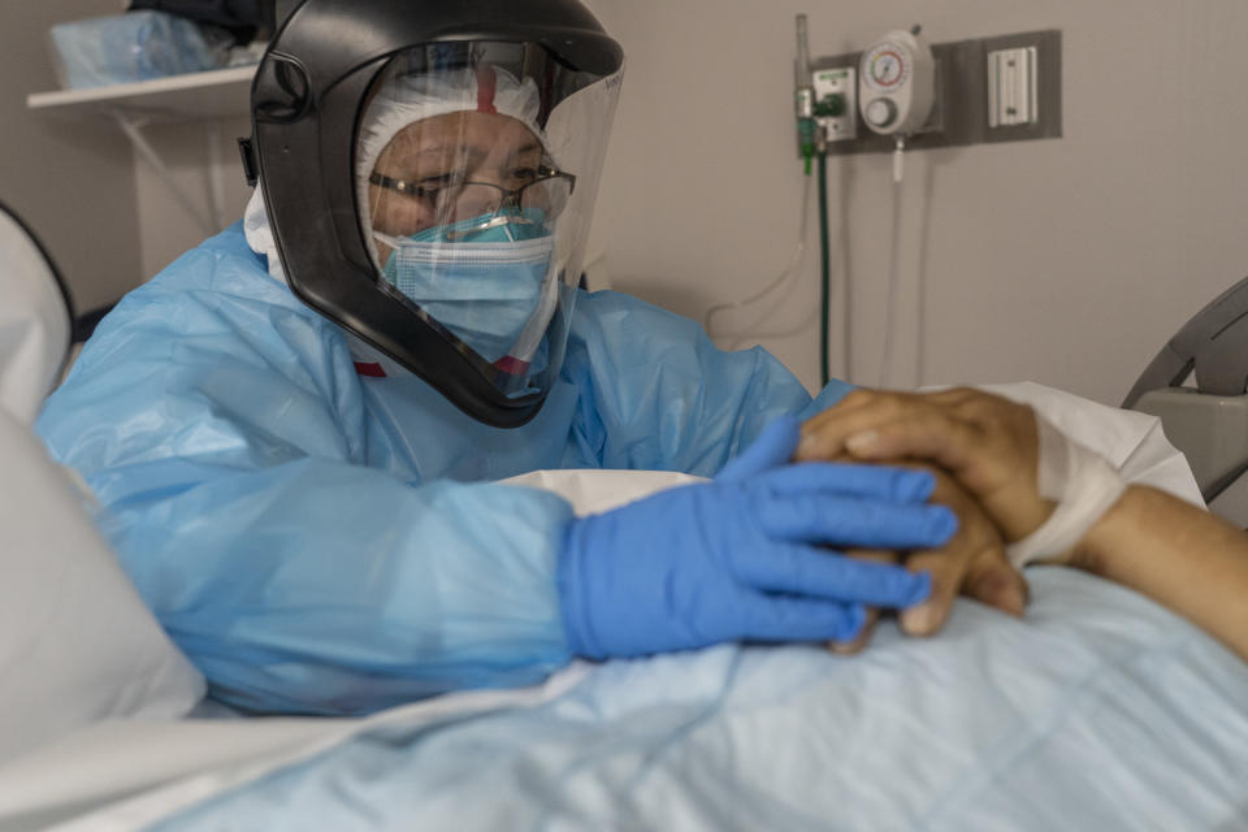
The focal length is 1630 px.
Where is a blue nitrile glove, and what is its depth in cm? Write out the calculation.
Position in the image: (746, 555)
Endpoints: (559, 594), (949, 512)
Size in the image = √((949 - 559)² + (594 - 512)²) = 399 px
Physical size ≈ 19.9 cm
Distance = focal length × physical size / size in the image = 1630 × 19.9 / 399 = 81.3 cm
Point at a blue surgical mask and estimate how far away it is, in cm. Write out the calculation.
Position in the image: (476, 277)
Endpoints: (384, 268), (542, 282)
Size in the image = √((542 - 384)² + (282 - 268)²) = 159 px
Physical size ≈ 11.0 cm
Distance = focal length × physical size / size in the image = 1630 × 11.0 / 159 = 112.8 cm
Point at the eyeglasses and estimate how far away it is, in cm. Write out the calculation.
Position in the image: (488, 194)
Endpoints: (373, 183), (571, 194)
Size in the image = √((571 - 373)² + (194 - 183)²) = 198 px
Physical size ≈ 13.7 cm
Distance = focal length × physical size / size in the image = 1630 × 13.7 / 198 = 112.8 cm
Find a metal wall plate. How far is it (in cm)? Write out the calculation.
Position in the image: (970, 96)
Endpoints: (830, 143), (1061, 76)
Size in the image = √((1061 - 830)² + (143 - 76)²) = 241 px
Physical size ≈ 23.0 cm
Distance = focal length × physical size / size in the image = 1630 × 23.0 / 241 = 155.6 cm
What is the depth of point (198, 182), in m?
1.925
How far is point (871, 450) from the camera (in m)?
0.849
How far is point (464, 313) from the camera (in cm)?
112.4
